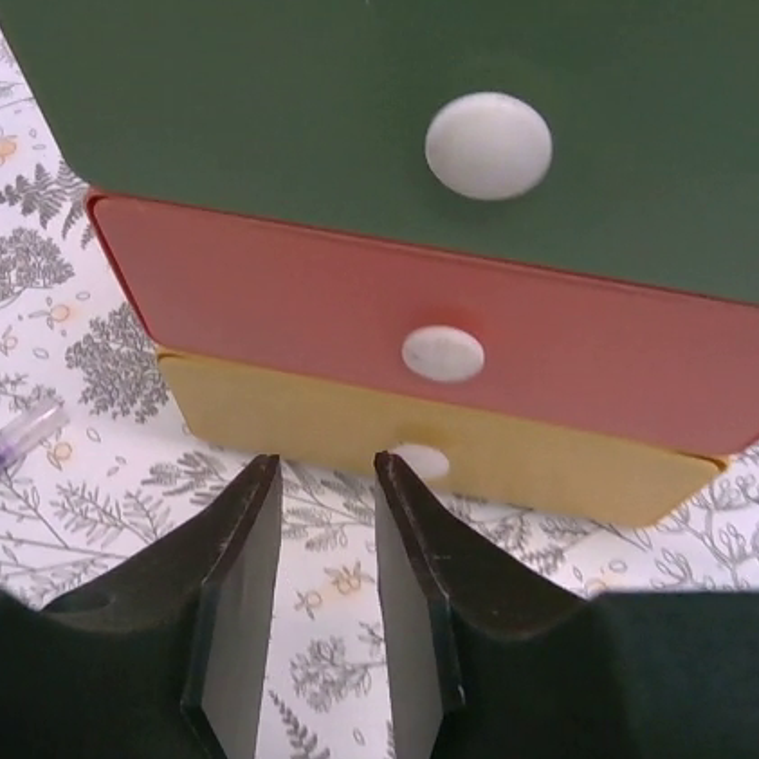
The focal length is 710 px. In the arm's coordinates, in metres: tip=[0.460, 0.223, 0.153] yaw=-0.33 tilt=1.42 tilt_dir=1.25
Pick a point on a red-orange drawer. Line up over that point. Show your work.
Red-orange drawer: pixel (694, 374)
Spot straight below the gripper: (336, 619)
Gap right in the image ≈ 0.094 m
Gap up in the image ≈ 0.035 m
Image right, in the arm's axes = (cos(yaw), sin(yaw)) = (cos(-0.33), sin(-0.33)) = (0.946, -0.324)
Image up, in the arm's axes = (-sin(yaw), cos(yaw)) = (0.324, 0.946)
Move = gap right · image right + gap up · image up = 0.094 · (0.946, -0.324) + 0.035 · (0.324, 0.946) = (0.100, 0.003) m
Goal = tip + move = (0.460, 0.223) + (0.100, 0.003) = (0.560, 0.226) m
Length of the move = √(0.100² + 0.003²) = 0.100 m
Lined up before the move (within 0.02 m)? 0.100 ≥ 0.02, so no
